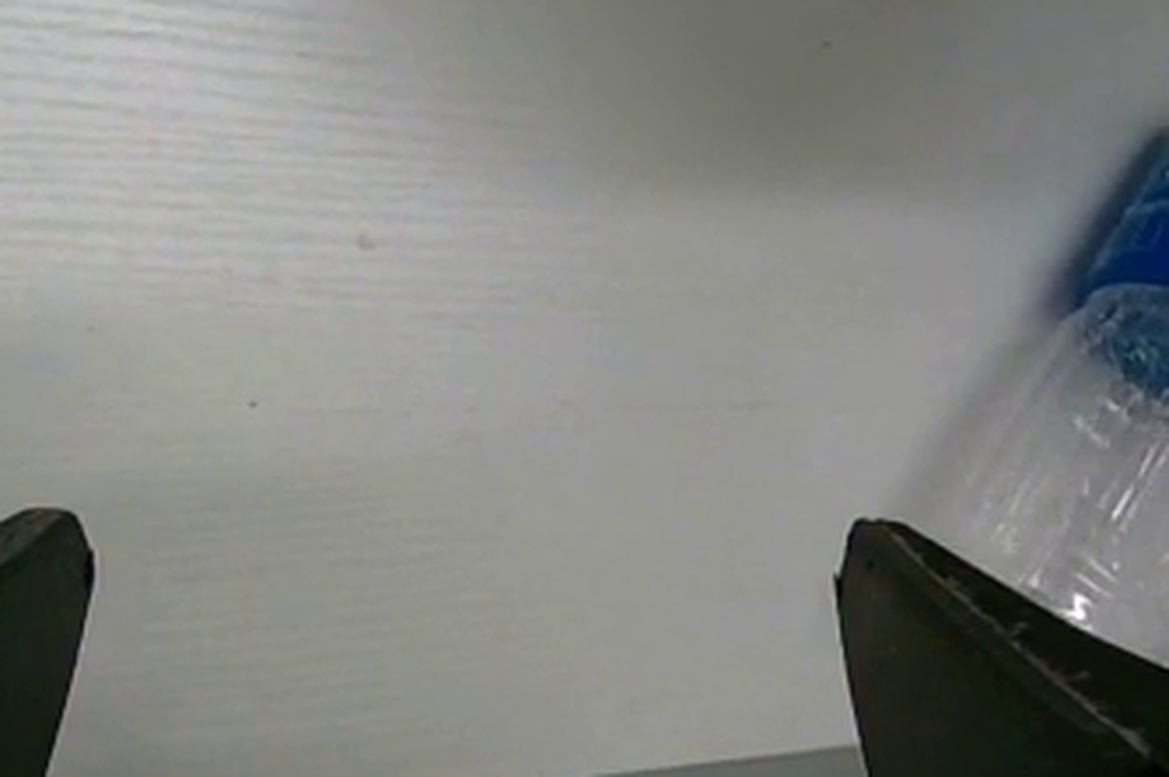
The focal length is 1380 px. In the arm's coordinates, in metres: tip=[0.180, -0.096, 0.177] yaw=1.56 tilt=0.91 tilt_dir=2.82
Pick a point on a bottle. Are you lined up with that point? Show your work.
Bottle: at (1104, 484)
Going straight down, the gripper lands at: (210, 440)
Error right in the picture: about 0.240 m
Error up in the picture: about -0.016 m
Picture right, in the arm's axes = (cos(yaw), sin(yaw)) = (cos(1.56), sin(1.56)) = (0.011, 1.000)
Picture up, in the arm's axes = (-sin(yaw), cos(yaw)) = (-1.000, 0.011)
Move = error right * picture right + error up * picture up = 0.240 * (0.011, 1.000) + (-0.016) * (-1.000, 0.011) = (0.019, 0.240) m
Goal = tip + move = (0.180, -0.096) + (0.019, 0.240) = (0.199, 0.144) m
Distance to move = sqrt(0.019^2 + 0.240^2) = 0.241 m
Lined up (within 0.02 m)? 0.241 >= 0.02, so no
